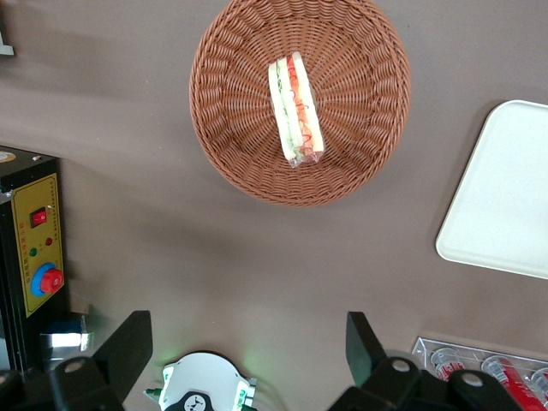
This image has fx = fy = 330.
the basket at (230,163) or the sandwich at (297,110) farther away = the basket
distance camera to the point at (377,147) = 0.474 metres
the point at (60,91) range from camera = 0.518 metres
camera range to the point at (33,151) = 0.559 metres
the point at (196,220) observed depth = 0.587 metres
